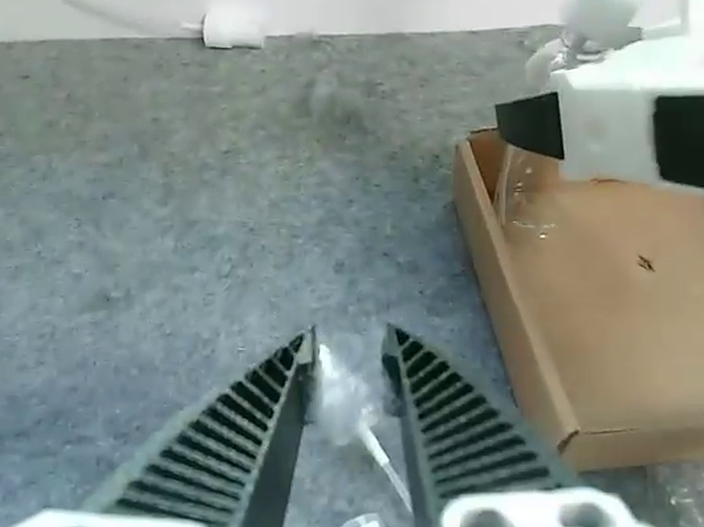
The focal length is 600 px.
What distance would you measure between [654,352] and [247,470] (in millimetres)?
224

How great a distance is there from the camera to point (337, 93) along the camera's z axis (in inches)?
14.95

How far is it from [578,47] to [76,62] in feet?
1.059

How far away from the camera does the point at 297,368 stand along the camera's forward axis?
123 millimetres

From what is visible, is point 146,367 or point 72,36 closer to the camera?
point 146,367

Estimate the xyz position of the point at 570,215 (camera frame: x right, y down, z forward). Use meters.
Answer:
(0.113, -0.025, 0.311)

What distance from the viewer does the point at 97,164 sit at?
0.341 m

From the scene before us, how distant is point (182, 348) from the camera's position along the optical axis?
26.8cm

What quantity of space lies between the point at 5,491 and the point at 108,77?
266mm

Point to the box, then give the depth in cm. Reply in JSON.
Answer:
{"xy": [516, 326], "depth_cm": 23.7}

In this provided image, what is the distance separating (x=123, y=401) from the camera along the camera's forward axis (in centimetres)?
25.3

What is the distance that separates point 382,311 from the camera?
0.279 meters

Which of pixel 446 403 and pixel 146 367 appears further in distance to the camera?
pixel 146 367

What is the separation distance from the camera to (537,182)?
1.027ft

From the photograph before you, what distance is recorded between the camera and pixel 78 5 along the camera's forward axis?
40.3 cm

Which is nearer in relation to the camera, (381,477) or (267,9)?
(381,477)

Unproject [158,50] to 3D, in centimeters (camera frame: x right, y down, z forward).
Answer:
(-13.3, -14.6, 40.8)

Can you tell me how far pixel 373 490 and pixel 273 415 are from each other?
0.448ft
